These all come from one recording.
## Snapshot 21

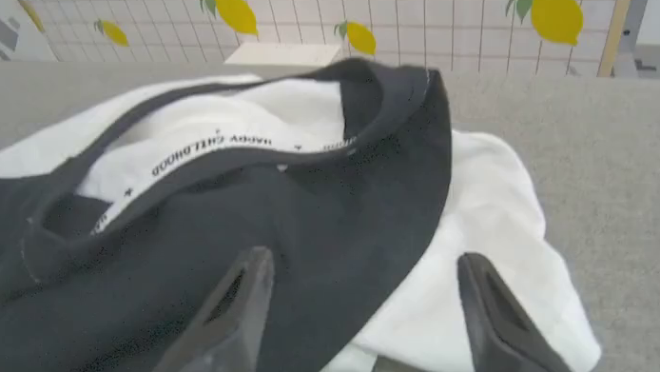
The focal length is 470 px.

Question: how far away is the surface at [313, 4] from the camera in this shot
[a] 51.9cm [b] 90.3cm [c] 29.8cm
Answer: [b] 90.3cm

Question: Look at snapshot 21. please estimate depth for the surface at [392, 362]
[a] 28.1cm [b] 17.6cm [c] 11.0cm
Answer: [b] 17.6cm

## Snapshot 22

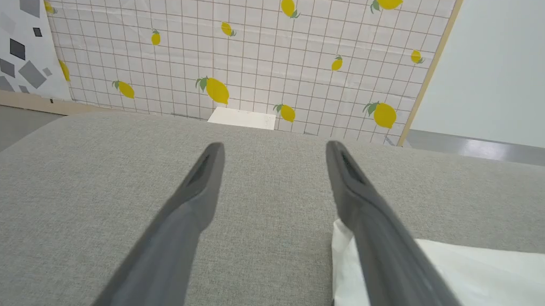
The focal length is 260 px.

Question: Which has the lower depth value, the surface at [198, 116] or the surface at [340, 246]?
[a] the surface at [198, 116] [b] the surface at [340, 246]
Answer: [b] the surface at [340, 246]

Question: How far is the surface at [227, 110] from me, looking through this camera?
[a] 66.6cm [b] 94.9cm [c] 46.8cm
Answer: [b] 94.9cm

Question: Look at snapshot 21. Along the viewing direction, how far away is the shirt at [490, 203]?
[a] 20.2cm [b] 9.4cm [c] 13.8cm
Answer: [a] 20.2cm

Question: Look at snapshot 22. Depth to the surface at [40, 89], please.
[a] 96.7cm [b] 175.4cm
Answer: [a] 96.7cm

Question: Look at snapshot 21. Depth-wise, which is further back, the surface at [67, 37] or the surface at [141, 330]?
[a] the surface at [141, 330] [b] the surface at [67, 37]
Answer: [b] the surface at [67, 37]

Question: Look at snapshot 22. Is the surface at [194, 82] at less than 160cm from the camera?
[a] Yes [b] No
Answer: [a] Yes

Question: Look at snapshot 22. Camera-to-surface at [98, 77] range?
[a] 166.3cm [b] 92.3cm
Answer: [b] 92.3cm

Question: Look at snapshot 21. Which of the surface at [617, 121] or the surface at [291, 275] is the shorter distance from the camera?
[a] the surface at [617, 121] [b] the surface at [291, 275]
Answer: [b] the surface at [291, 275]

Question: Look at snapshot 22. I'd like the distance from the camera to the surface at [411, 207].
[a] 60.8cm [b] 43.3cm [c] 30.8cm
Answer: [c] 30.8cm

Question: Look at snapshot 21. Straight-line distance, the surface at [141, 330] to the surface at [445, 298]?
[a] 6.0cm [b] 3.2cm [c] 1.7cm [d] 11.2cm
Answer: [d] 11.2cm

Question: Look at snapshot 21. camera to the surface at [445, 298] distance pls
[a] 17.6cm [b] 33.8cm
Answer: [a] 17.6cm

